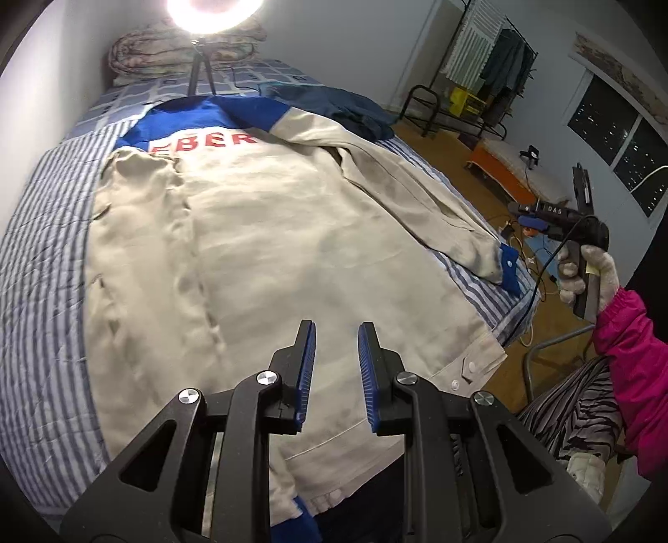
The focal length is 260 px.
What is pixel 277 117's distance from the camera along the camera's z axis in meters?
0.398

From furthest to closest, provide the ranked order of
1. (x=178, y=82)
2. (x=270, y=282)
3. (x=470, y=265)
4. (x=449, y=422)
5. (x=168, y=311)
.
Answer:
1. (x=178, y=82)
2. (x=470, y=265)
3. (x=270, y=282)
4. (x=168, y=311)
5. (x=449, y=422)

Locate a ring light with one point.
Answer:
[213, 13]

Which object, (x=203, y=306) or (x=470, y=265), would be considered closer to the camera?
(x=203, y=306)

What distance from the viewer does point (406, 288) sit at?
0.941 ft

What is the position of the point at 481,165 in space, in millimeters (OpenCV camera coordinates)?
(1109, -767, 1625)

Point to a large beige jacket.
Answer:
(267, 233)

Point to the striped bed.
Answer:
[37, 259]

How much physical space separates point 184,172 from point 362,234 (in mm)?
261

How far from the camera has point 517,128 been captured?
244.0 cm

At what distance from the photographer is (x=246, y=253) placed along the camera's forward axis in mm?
252

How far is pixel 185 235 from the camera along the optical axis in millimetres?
238

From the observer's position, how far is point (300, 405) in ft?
0.234

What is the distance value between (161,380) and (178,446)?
145 mm

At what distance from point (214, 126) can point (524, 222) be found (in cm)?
56.6

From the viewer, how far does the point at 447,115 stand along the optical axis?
1945 mm

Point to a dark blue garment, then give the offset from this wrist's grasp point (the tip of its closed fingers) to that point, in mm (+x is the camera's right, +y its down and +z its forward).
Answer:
(342,109), offset (19, -371, 348)

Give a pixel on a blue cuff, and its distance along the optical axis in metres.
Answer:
(509, 267), 0.380 metres

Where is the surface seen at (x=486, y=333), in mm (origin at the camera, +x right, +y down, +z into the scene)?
(188, 82, 275)

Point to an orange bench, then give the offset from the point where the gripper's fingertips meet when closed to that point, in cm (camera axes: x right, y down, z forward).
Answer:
[505,176], offset (122.2, -68.4, 134.1)

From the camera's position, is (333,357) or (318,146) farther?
(318,146)

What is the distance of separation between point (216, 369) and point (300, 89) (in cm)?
59.1

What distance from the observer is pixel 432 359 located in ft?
0.788
